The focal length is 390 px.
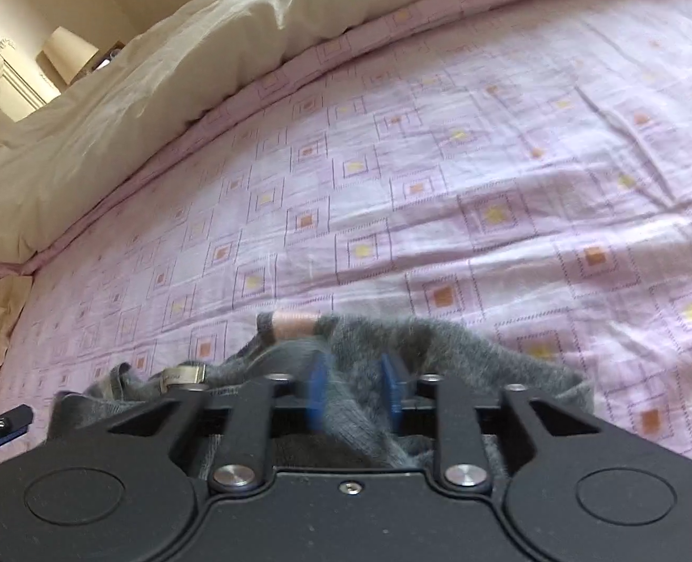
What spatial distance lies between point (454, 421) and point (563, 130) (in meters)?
0.22

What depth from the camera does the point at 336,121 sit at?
0.33m

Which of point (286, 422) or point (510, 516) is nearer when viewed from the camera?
point (510, 516)

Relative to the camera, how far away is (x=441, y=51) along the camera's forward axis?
0.32m

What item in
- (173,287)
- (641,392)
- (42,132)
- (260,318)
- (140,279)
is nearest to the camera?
(641,392)

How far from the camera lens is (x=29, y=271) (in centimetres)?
58.9

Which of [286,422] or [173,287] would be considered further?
[173,287]

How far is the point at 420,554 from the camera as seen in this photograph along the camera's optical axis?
0.04 m

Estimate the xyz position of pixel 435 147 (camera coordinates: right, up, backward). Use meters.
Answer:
(0.061, 0.092, -0.254)

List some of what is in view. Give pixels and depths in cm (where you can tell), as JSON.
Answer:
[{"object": "grey cloth", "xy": [453, 345], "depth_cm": 16.1}, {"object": "small tag", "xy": [181, 374]}, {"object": "pale pink trim band", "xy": [293, 325]}]

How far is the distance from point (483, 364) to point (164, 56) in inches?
23.41

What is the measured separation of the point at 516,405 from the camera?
0.08 m

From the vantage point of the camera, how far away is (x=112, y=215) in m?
0.50

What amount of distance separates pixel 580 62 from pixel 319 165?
23.0 cm

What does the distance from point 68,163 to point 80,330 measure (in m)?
0.30

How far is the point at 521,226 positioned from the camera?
7.59 inches

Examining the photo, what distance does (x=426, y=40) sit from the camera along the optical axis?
341mm

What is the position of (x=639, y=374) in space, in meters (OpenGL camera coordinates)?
(0.125, -0.041, -0.130)
